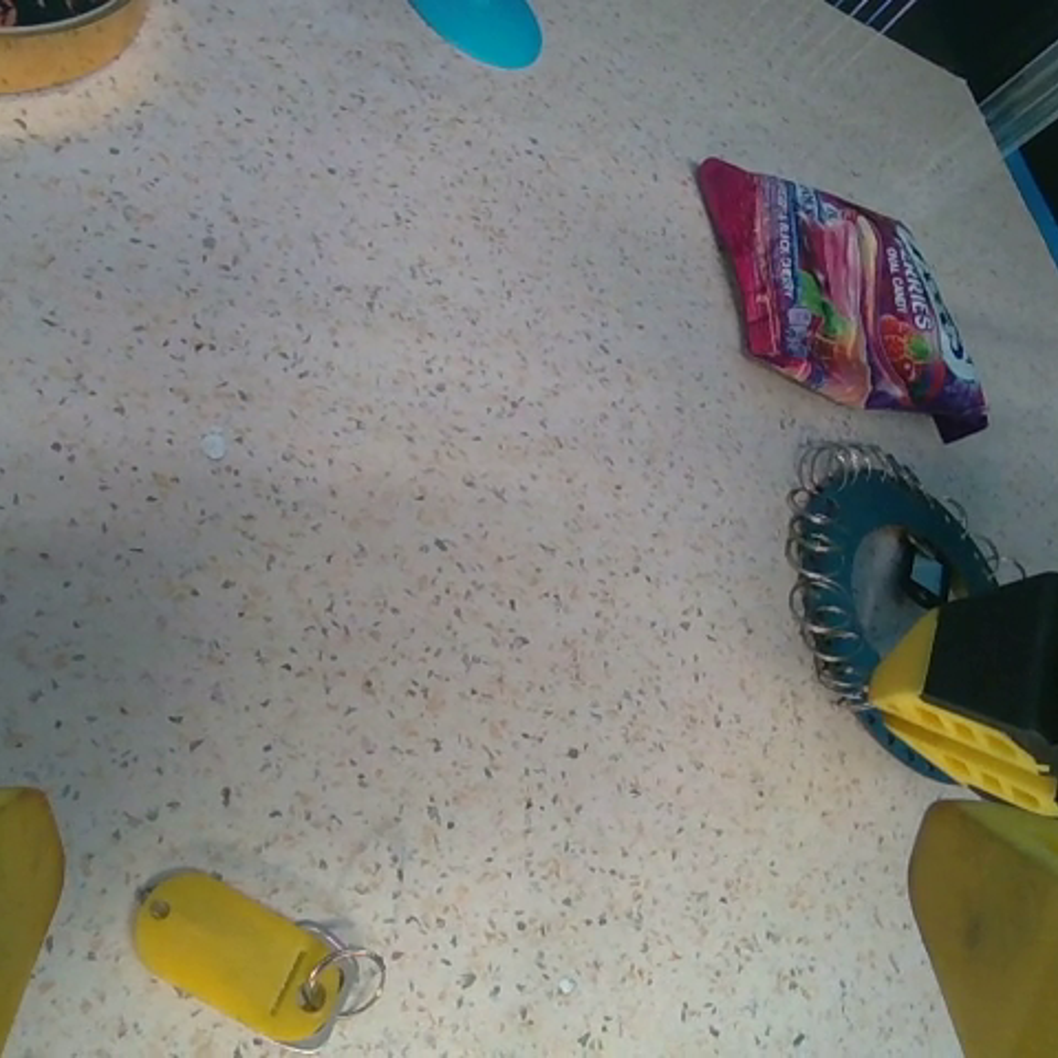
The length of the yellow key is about 5.7 cm.
